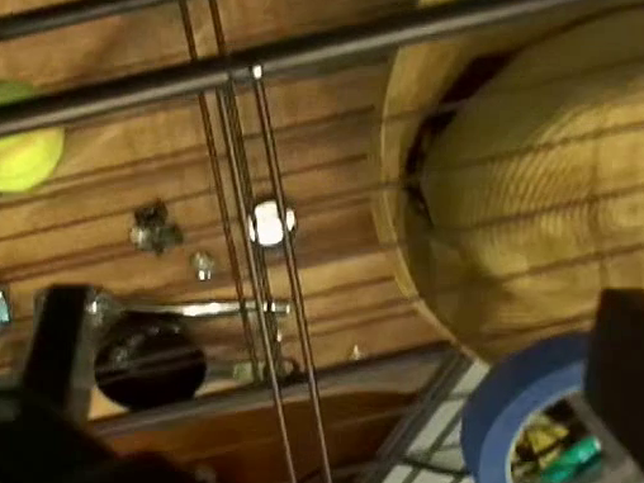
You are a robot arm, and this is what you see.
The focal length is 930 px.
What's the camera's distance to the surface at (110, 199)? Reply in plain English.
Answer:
Approximately 71.2 cm.
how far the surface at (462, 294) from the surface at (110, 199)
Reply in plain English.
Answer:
About 28.5 cm, straight-line.
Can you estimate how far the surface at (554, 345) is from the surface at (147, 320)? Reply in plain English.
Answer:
It comes to 38.4 cm.
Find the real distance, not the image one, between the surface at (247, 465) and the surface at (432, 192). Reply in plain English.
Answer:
It comes to 39.5 cm.
